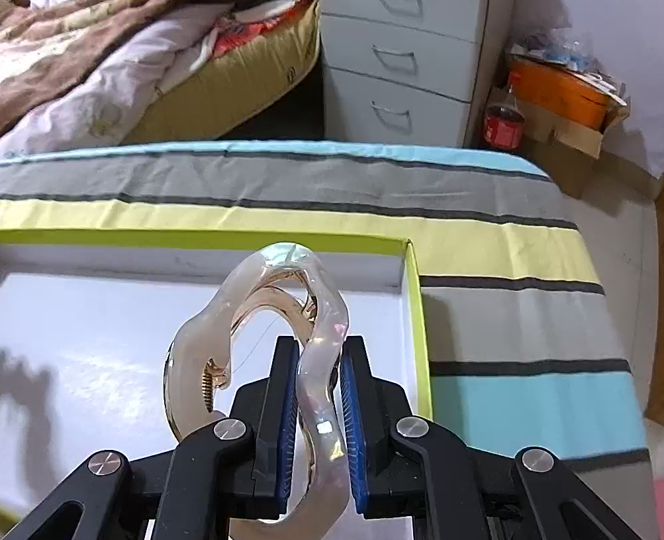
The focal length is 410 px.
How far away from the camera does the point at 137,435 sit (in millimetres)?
157

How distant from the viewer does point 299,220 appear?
0.804ft

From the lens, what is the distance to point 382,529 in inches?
5.39

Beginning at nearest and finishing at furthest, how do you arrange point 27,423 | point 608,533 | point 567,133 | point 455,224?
point 608,533, point 27,423, point 455,224, point 567,133

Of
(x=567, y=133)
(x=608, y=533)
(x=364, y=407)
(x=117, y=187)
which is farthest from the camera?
(x=567, y=133)

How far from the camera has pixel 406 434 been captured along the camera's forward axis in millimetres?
76

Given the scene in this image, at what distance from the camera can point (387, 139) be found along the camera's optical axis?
3.254ft

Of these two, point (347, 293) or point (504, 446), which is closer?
point (504, 446)

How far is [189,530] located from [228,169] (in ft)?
0.848

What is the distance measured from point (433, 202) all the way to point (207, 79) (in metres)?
0.646

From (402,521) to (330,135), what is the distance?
3.442 ft

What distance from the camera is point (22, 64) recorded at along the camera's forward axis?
672 millimetres

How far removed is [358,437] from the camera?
76 mm

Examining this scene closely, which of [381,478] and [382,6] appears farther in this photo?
[382,6]

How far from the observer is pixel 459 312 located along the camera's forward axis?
202 millimetres

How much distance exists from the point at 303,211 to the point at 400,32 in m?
0.719

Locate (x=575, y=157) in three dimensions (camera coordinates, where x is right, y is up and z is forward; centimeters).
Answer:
(65.7, 29.1, 92.3)

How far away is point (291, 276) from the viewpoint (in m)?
0.124

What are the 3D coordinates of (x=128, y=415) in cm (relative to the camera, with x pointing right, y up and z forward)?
(-9.3, -6.8, 16.3)

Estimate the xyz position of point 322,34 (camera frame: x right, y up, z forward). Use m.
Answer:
(-0.019, 0.559, 0.859)

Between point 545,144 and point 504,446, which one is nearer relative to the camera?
point 504,446

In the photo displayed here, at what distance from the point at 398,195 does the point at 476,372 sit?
12.6 centimetres

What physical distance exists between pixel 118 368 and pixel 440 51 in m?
0.837
